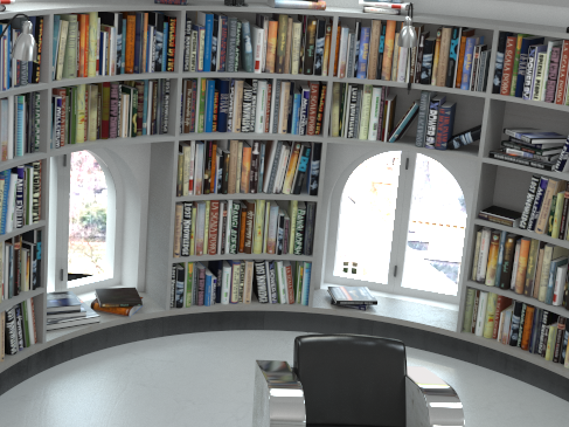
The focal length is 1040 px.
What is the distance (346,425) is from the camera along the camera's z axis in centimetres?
478

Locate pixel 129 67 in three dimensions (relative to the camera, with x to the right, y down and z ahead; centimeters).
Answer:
(-89, -84, 585)

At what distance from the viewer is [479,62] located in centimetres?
612

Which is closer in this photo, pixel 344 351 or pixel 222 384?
pixel 344 351

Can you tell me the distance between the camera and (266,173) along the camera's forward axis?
6.48 m

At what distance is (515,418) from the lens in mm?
5866

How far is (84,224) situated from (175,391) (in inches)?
844

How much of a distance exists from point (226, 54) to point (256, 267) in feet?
4.52

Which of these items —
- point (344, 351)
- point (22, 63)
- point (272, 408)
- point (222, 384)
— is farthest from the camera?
point (222, 384)

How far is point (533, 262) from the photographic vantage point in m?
6.17

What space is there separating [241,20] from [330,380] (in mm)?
2472

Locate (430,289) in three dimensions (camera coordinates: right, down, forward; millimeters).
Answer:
(2893, 1504, 21109)

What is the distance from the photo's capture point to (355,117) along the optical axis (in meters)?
6.42

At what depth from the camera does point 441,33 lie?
6.16m

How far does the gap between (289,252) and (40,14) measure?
2.30 meters

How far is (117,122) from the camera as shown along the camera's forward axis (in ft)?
19.6

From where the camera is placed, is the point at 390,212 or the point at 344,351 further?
the point at 390,212

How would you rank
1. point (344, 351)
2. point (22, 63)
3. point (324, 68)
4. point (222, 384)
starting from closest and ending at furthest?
point (344, 351) → point (22, 63) → point (222, 384) → point (324, 68)

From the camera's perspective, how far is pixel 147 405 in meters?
5.59

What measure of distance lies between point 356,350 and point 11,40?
2297 mm

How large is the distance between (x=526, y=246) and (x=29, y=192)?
2868 mm

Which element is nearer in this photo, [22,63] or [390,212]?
[22,63]

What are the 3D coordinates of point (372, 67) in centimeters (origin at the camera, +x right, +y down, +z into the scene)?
(52, -88, 627)
